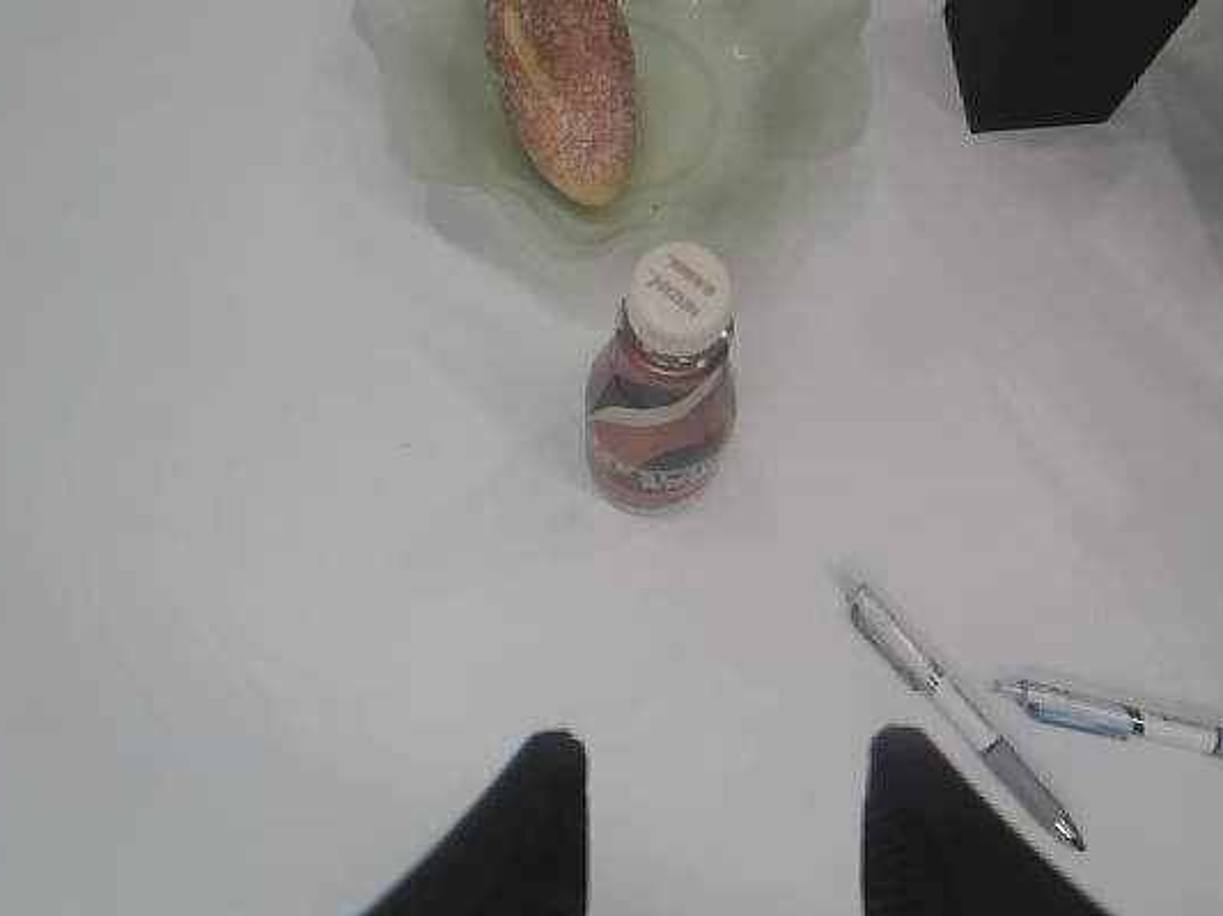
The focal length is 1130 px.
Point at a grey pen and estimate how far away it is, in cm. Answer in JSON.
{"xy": [875, 620], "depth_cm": 47.5}
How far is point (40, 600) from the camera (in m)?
0.450
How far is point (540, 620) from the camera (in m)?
0.468
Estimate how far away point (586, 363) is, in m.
0.499
